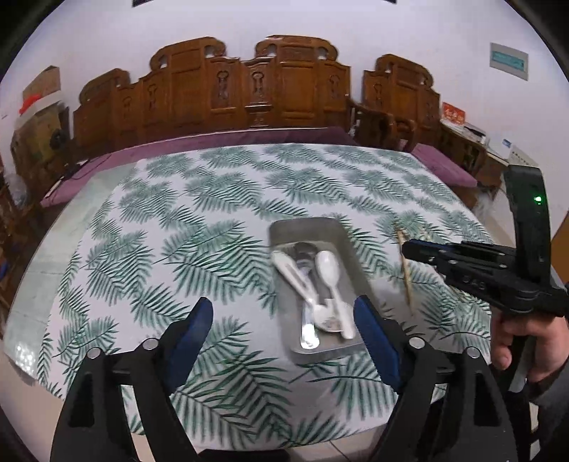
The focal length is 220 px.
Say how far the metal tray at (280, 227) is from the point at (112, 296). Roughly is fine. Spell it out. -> Thirty-two centimetres.
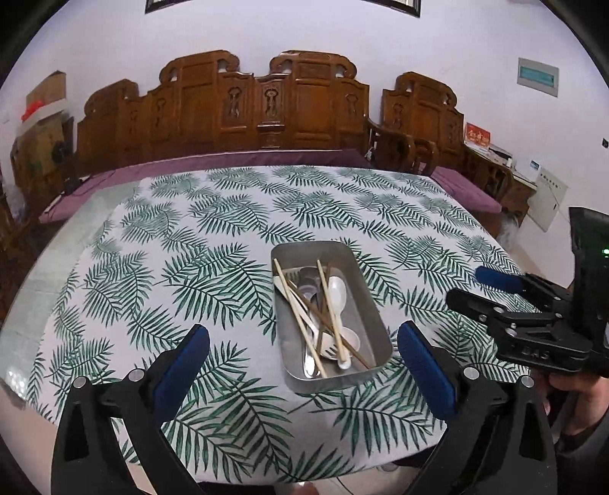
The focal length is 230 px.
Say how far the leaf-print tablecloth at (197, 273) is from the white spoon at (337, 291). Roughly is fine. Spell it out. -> Twenty-three centimetres.
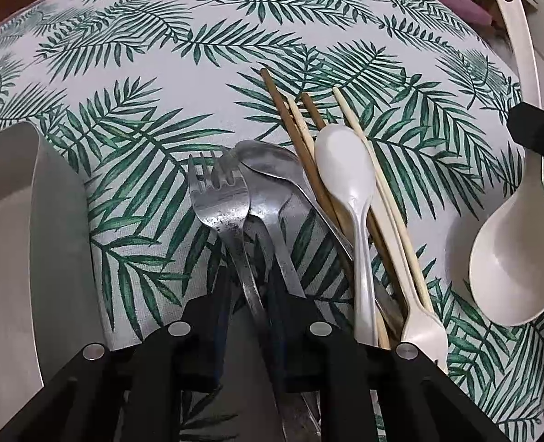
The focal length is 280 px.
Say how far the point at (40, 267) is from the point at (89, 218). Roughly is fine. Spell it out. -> Six centimetres.
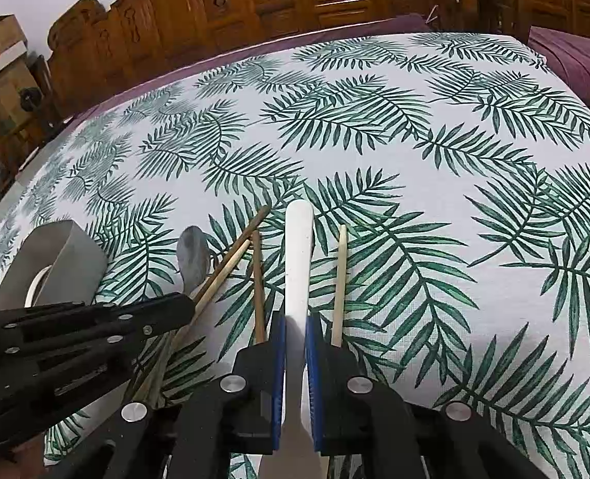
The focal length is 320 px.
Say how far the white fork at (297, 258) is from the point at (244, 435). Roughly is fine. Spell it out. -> Eight centimetres.
